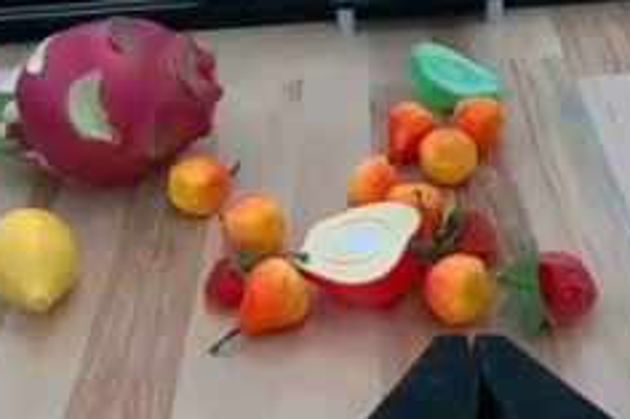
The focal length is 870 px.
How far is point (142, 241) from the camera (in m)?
0.452
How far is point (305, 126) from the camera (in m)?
0.531
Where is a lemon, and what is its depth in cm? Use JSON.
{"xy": [30, 254], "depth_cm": 39.6}
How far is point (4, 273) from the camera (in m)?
0.396
